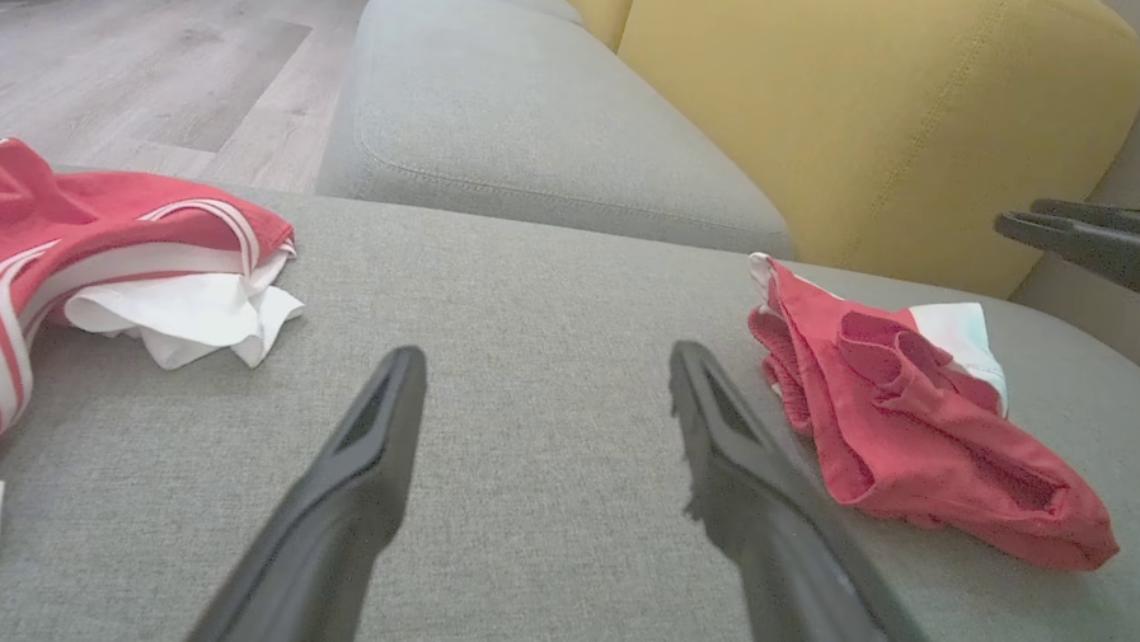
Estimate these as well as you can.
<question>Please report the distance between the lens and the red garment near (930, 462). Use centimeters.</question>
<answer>The camera sees the red garment near (930, 462) at a depth of 27.4 centimeters.</answer>
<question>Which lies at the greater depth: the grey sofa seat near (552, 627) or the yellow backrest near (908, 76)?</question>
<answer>In terms of distance to the camera, between the grey sofa seat near (552, 627) and the yellow backrest near (908, 76) the larger belongs to the yellow backrest.</answer>
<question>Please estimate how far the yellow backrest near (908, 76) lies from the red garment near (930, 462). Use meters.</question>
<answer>The distance of the yellow backrest near (908, 76) from the red garment near (930, 462) is about 0.592 meters.</answer>
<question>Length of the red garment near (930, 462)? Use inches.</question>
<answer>A ruler laid along the red garment near (930, 462) would read about 7.4 inches.</answer>
